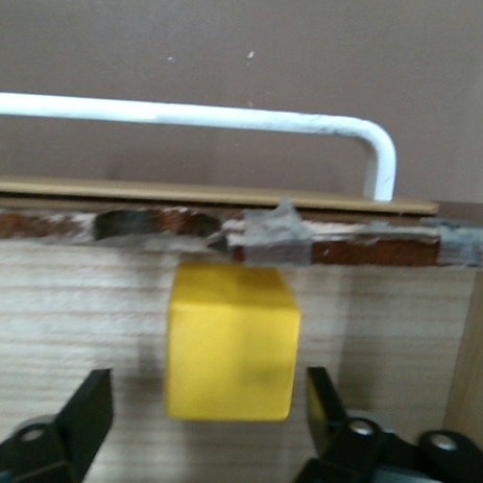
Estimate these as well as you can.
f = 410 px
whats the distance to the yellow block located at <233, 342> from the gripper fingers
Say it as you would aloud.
three centimetres

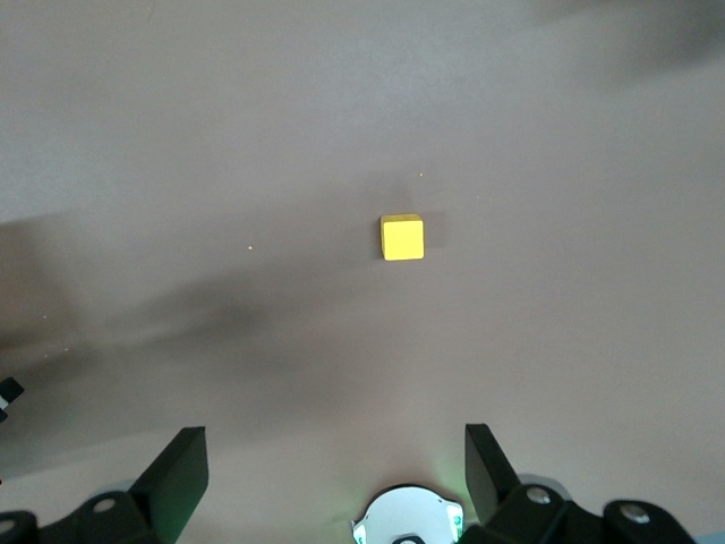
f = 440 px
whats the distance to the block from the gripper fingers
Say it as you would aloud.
forty centimetres

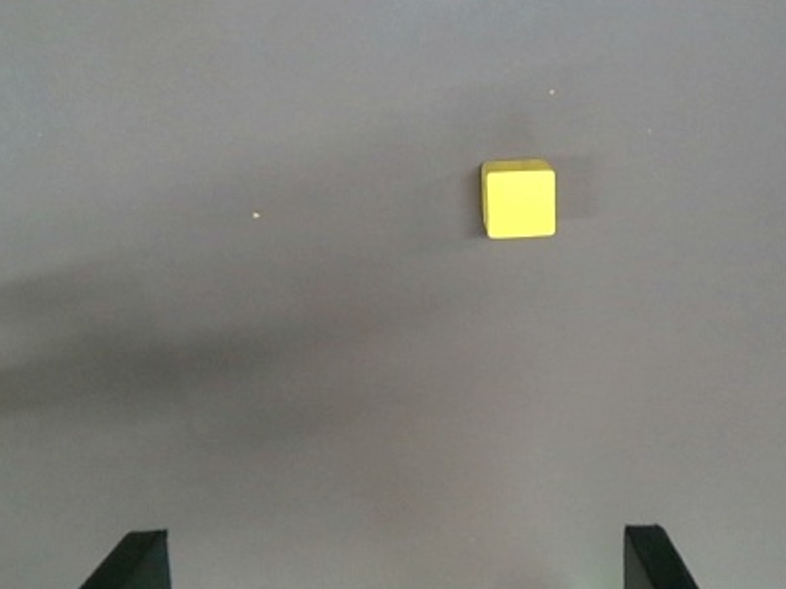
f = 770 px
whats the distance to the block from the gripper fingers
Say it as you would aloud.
forty-one centimetres

